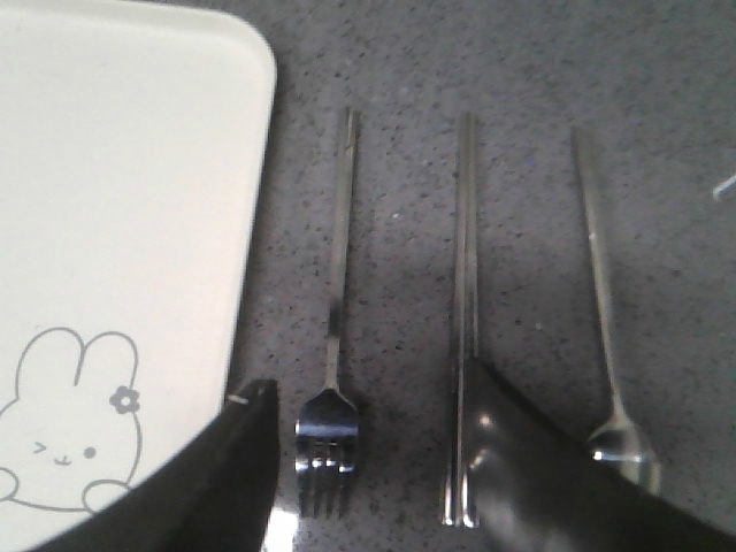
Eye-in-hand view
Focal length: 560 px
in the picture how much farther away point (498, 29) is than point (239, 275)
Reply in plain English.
The additional distance from the camera to point (498, 29), beyond point (239, 275), is 5.5 centimeters.

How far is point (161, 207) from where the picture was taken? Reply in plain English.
Relative to the camera, point (161, 207) sits at a depth of 25.8 centimeters.

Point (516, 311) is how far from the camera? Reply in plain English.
The range from the camera to point (516, 311) is 25.7 centimeters.

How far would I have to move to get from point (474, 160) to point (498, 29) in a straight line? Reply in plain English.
The segment joining point (474, 160) and point (498, 29) has a length of 7.8 centimeters.

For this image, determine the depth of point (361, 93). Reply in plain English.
Point (361, 93) sits 28.3 centimeters from the camera.

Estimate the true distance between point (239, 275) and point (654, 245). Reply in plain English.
Straight-line distance, point (239, 275) to point (654, 245): 19.3 centimeters.

